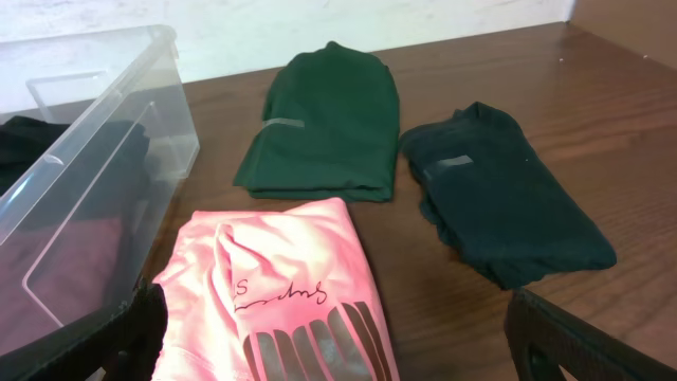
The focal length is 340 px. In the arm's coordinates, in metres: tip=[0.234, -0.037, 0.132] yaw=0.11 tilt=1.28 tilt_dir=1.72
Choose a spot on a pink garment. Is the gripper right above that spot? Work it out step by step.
Pink garment: pixel (273, 305)
Where the gripper would land: below the picture
Gap right in the picture ≈ -0.051 m
Gap up in the picture ≈ 0.061 m
Picture right, in the arm's axes = (cos(yaw), sin(yaw)) = (cos(0.11), sin(0.11)) = (0.994, 0.110)
Picture up, in the arm's axes = (-sin(yaw), cos(yaw)) = (-0.110, 0.994)
Move = gap right · picture right + gap up · picture up = -0.051 · (0.994, 0.110) + 0.061 · (-0.110, 0.994) = (-0.057, 0.055) m
Target = tip + move = (0.234, -0.037) + (-0.057, 0.055) = (0.177, 0.018) m
Distance to move = √((-0.057)² + 0.055²) = 0.079 m
Lined up (within 0.02 m)? 0.079 ≥ 0.02, so no
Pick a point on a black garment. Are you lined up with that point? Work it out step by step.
Black garment: pixel (506, 216)
Where the gripper would land: below the picture
Gap right in the picture ≈ 0.107 m
Gap up in the picture ≈ 0.123 m
Picture right, in the arm's axes = (cos(yaw), sin(yaw)) = (cos(0.11), sin(0.11)) = (0.994, 0.110)
Picture up, in the arm's axes = (-sin(yaw), cos(yaw)) = (-0.110, 0.994)
Move = gap right · picture right + gap up · picture up = 0.107 · (0.994, 0.110) + 0.123 · (-0.110, 0.994) = (0.093, 0.134) m
Target = tip + move = (0.234, -0.037) + (0.093, 0.134) = (0.327, 0.097) m
Distance to move = √(0.093² + 0.134²) = 0.163 m
Lined up (within 0.02 m)? 0.163 ≥ 0.02, so no
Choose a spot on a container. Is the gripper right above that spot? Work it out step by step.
Container: pixel (95, 80)
Where the gripper would land: below the picture
Gap right in the picture ≈ -0.275 m
Gap up in the picture ≈ 0.311 m
Picture right, in the arm's axes = (cos(yaw), sin(yaw)) = (cos(0.11), sin(0.11)) = (0.994, 0.110)
Picture up, in the arm's axes = (-sin(yaw), cos(yaw)) = (-0.110, 0.994)
Move = gap right · picture right + gap up · picture up = -0.275 · (0.994, 0.110) + 0.311 · (-0.110, 0.994) = (-0.308, 0.279) m
Target = tip + move = (0.234, -0.037) + (-0.308, 0.279) = (-0.074, 0.242) m
Distance to move = √((-0.308)² + 0.279²) = 0.416 m
Lined up (within 0.02 m)? 0.416 ≥ 0.02, so no
